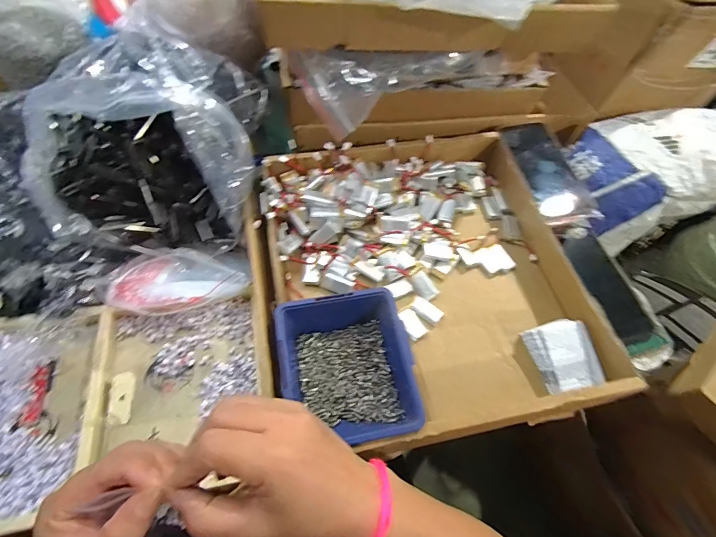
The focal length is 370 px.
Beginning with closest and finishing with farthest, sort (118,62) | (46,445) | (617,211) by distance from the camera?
(46,445), (118,62), (617,211)

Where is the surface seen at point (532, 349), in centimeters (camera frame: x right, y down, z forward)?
(19.4, 9.0, 41.0)

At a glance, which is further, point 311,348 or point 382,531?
point 311,348

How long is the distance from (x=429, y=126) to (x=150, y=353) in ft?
1.571

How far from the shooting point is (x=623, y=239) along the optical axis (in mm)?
1111

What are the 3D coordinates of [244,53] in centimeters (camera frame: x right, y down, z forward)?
(-16.9, -31.9, 54.7)

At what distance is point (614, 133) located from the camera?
1032mm

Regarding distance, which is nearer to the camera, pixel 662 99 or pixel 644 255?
pixel 662 99

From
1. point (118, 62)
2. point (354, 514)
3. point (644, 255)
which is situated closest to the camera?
point (354, 514)

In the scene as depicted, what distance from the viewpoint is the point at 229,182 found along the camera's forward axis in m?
0.409

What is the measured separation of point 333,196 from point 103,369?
0.313 m

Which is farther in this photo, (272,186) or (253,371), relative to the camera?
(272,186)

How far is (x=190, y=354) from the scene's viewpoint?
1.301 feet

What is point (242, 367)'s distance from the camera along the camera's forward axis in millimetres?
387

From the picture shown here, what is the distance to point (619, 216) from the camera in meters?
1.020

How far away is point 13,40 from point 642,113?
1.417m

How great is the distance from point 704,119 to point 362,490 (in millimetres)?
1308

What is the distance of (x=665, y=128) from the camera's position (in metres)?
1.003

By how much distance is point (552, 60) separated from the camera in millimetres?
1139

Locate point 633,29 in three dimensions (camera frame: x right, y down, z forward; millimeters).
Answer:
(708, -615, 946)

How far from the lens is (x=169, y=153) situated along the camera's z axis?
0.397 m

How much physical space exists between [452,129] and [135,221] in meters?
0.453

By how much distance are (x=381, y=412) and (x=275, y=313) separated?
0.465 feet
